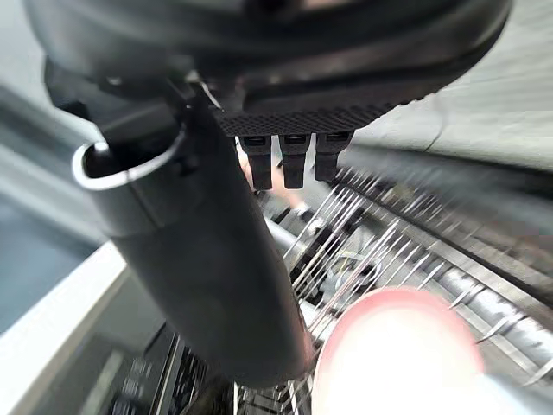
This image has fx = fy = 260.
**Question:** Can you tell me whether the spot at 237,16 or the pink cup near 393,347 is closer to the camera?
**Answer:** Should be the spot at 237,16.

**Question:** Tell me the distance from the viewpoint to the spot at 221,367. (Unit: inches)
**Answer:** Maybe 2.7 inches.

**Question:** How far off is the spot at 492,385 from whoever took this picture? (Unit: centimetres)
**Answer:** It's roughly 13.9 centimetres from the lens.

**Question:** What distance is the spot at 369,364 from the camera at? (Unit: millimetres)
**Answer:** About 294 millimetres.

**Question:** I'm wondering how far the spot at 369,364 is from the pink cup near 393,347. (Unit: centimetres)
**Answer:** That's roughly 3.7 centimetres.

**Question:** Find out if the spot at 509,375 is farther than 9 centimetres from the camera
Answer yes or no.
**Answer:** yes

